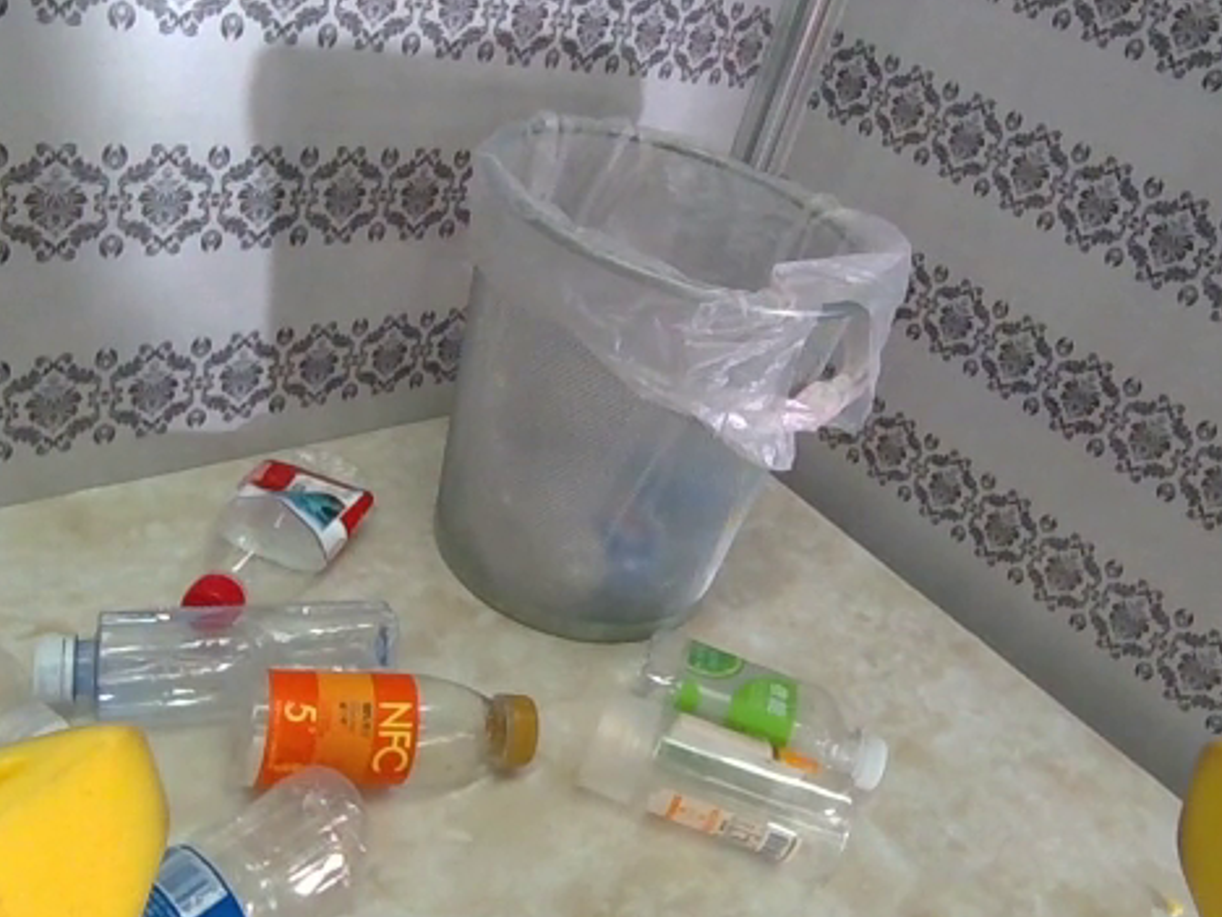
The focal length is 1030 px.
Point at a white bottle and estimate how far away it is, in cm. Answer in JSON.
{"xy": [173, 664], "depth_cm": 53.2}
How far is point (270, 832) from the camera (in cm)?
45.5
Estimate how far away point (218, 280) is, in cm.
65.9
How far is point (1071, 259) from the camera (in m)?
0.782
